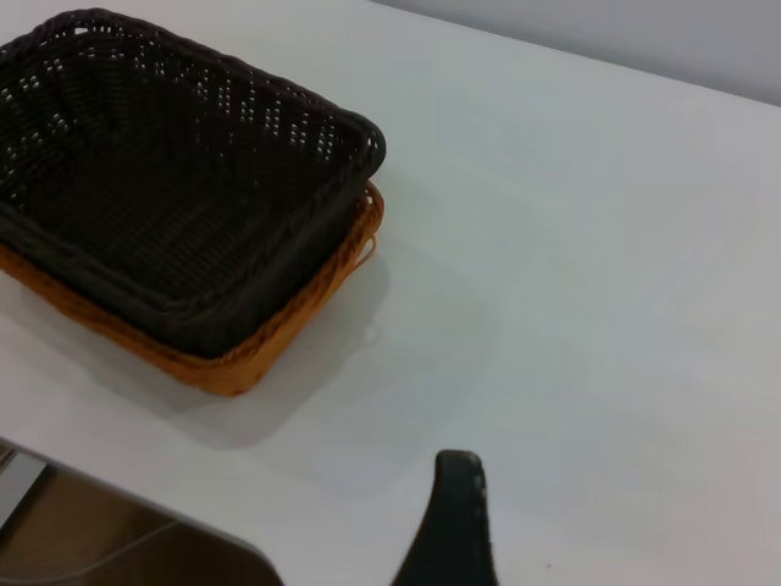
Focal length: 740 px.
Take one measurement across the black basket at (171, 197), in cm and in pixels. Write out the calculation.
Real size: about 22.1 cm
Edge pixels: (98, 332), (233, 57)
Size in the image = sqrt((233 - 98)^2 + (332 - 57)^2) = 306 px
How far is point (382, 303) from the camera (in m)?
0.58
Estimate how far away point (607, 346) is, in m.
0.56
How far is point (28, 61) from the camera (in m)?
0.56
